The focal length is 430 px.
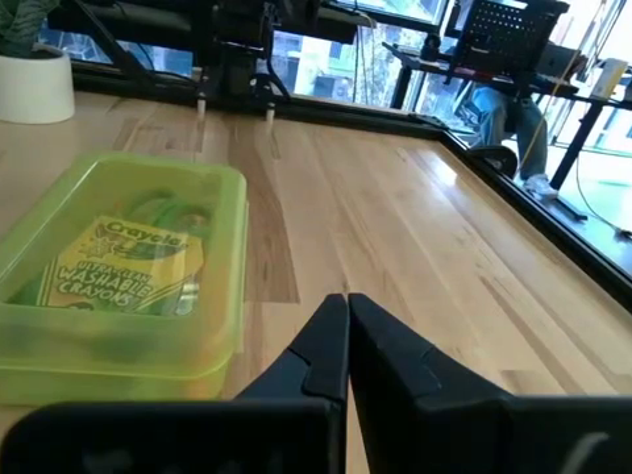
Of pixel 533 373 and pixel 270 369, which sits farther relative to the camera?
pixel 533 373

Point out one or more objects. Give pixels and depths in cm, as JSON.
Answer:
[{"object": "crayon box", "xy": [134, 269], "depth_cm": 24.3}]

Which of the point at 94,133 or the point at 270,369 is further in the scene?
the point at 94,133

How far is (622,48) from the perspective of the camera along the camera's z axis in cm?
331.8

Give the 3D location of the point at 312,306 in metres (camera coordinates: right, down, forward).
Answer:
(-0.002, 0.052, 0.322)

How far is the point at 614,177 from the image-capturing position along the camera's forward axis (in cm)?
374.4

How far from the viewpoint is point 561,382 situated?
30.4 cm

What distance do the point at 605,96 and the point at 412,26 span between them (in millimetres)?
1420

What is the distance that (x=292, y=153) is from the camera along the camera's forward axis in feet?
1.89

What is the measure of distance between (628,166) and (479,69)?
242.0 cm

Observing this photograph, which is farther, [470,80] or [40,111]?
[470,80]

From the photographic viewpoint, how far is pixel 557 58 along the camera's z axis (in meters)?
2.46

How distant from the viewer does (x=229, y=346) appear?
21.3 cm

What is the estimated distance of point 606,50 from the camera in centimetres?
331.7

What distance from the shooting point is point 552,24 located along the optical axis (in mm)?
2313

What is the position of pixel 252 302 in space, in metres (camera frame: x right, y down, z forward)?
(-0.047, 0.048, 0.311)

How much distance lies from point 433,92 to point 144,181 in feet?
10.57

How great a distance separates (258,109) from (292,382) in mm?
665
